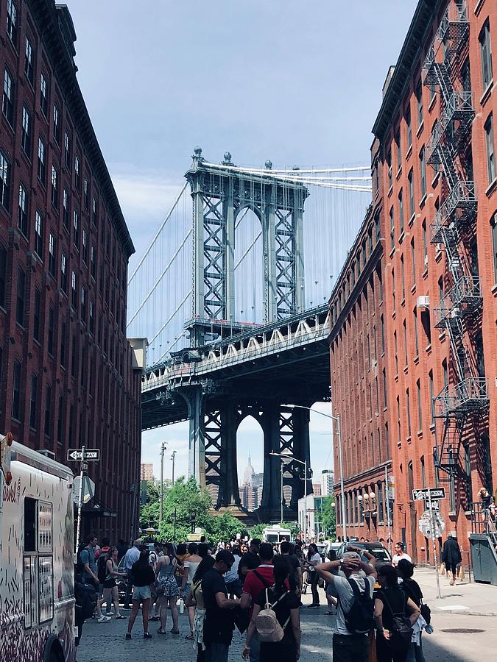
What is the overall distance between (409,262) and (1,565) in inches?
1645

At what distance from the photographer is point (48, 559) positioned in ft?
33.0

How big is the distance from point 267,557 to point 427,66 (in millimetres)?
35675

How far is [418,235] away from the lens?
150 feet

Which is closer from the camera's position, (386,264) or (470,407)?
(470,407)

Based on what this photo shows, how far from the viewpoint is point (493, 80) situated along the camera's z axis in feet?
108

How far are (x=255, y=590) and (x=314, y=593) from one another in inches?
622

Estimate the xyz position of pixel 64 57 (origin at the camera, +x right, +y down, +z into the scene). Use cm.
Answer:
(-850, -1267, 4256)

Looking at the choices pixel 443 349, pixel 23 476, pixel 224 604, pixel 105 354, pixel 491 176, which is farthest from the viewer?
pixel 105 354

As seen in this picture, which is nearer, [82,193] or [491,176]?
[491,176]

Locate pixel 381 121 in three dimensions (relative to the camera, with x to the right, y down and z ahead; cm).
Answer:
(786, -1242, 5462)

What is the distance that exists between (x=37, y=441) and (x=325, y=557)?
1306cm

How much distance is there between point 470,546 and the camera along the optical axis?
33.3m

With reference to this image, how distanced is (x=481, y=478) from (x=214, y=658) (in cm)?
2547

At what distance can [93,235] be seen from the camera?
54.8 m

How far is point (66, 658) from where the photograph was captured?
10.9 metres

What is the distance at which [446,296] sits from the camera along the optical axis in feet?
123

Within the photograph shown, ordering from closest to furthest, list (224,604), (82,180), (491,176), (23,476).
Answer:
(23,476) < (224,604) < (491,176) < (82,180)

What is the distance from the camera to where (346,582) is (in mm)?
9477

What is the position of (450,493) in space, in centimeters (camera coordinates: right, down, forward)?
(867, 698, 3947)

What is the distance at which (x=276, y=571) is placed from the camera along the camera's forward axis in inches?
372

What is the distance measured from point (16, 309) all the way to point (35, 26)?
12934 millimetres

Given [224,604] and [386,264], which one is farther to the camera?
[386,264]
